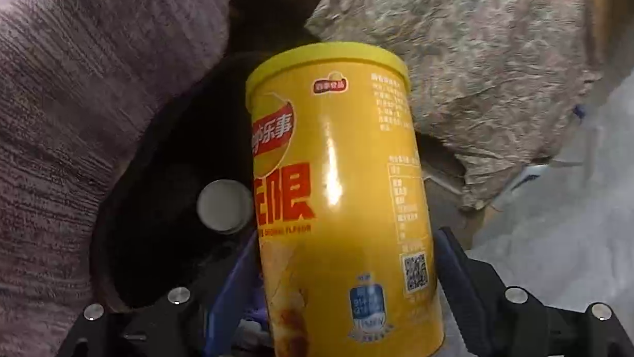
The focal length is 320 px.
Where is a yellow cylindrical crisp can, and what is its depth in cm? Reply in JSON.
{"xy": [342, 209], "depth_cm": 9.0}
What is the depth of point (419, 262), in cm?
9.5
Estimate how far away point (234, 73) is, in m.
0.32
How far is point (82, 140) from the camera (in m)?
0.13
